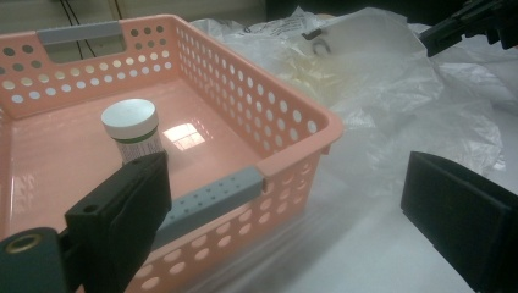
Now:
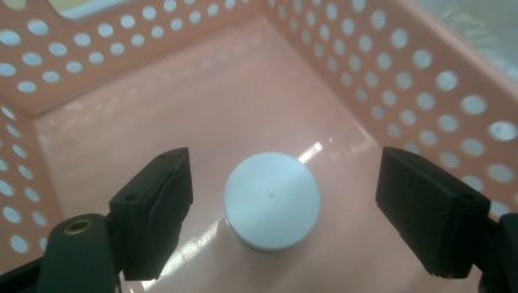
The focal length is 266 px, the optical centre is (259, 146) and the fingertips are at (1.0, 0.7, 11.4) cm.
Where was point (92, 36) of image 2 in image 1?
[66, 74]
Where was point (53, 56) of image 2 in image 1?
[39, 82]
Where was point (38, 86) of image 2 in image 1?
[24, 99]
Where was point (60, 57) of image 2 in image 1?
[43, 84]
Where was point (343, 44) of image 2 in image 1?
[219, 86]
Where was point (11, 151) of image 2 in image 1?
out of view
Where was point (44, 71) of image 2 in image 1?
[31, 91]
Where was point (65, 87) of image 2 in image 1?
[40, 104]
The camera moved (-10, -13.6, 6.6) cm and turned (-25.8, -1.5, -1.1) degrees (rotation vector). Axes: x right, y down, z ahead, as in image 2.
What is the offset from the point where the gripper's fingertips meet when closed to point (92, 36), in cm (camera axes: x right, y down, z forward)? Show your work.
Match in image 1: (66, 74)
Lens distortion: small
Without the rotation = (66, 74) rotated by (25.8, 1.5, 1.1) degrees = (28, -86)
Shift in y = -86 - 36 = -122 px
Pixels from centre = -86 - 146 = -232 px
Depth = (focal length * move down - pixels from centre * move ahead) / shift = (266 * (-13.6) - (-232) * 6.6) / (-122) = (-3617.6 - (-1531.2)) / (-122) = -2086.4 / (-122) = 17.1 cm
Right of the camera ≈ -10.9 cm
Down from the camera ≈ -7.2 cm
From the fingertips = (right, down, depth) - fingertips = (-10.9, -7.2, 17.1) - (1.0, 0.7, 11.4) = (-11.9, -7.9, 5.7) cm
Is that point where the fingertips would close? no
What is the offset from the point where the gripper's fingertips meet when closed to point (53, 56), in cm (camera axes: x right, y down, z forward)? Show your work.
Match in image 1: (39, 82)
Lens distortion: small
Without the rotation = (39, 82) rotated by (25.8, 1.5, 1.1) degrees = (-1, -74)
Shift in y = -74 - 56 = -130 px
Pixels from centre = -74 - 146 = -220 px
Depth = (focal length * move down - pixels from centre * move ahead) / shift = (266 * (-13.6) - (-220) * 6.6) / (-130) = (-3617.6 - (-1452)) / (-130) = -2165.6 / (-130) = 16.7 cm
Right of the camera ≈ -13.1 cm
Down from the camera ≈ -5.7 cm
From the fingertips = (right, down, depth) - fingertips = (-13.1, -5.7, 16.7) - (1.0, 0.7, 11.4) = (-14.1, -6.4, 5.3) cm
Is that point where the fingertips would close? no
